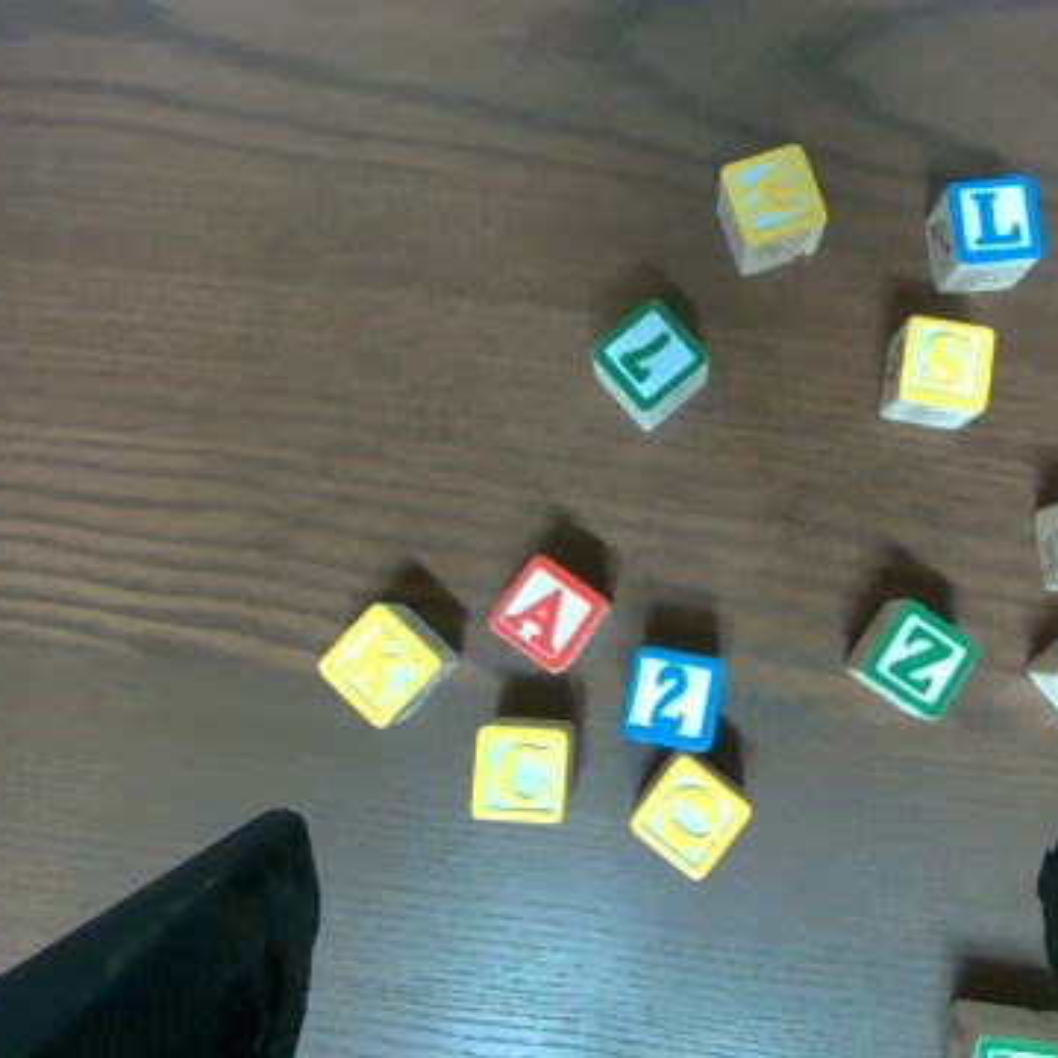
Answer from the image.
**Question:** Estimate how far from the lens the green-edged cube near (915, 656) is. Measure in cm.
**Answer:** 31.4 centimetres

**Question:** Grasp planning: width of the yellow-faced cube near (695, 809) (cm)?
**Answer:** 3.0 centimetres

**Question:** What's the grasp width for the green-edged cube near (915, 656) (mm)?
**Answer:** 34 millimetres

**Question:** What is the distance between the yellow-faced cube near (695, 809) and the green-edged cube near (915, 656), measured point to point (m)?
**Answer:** 0.088 metres

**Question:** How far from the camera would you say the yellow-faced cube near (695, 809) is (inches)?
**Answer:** 12.2 inches

